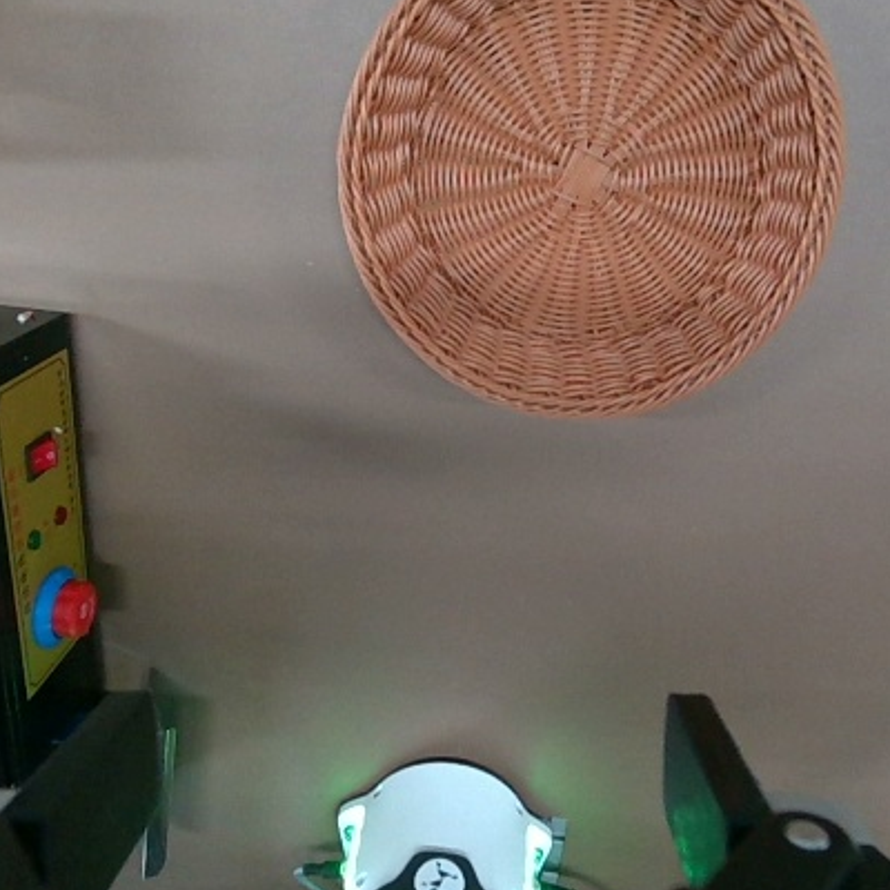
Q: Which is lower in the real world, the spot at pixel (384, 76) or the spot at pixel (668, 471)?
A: spot at pixel (668, 471)
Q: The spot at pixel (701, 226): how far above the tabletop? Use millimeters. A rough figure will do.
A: 16
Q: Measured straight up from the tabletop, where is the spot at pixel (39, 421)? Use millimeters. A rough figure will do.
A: 61
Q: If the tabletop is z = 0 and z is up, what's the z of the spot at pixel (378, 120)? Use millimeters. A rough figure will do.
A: 44
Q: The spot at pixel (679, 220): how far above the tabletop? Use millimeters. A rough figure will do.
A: 15
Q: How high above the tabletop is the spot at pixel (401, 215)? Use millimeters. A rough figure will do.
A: 26
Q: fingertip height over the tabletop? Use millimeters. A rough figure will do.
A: 449
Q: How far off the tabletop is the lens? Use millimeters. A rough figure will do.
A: 581
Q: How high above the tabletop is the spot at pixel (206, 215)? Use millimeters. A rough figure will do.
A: 0
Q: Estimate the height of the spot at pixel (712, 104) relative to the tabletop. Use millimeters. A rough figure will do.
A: 17
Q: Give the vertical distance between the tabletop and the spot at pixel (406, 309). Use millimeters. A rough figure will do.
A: 50
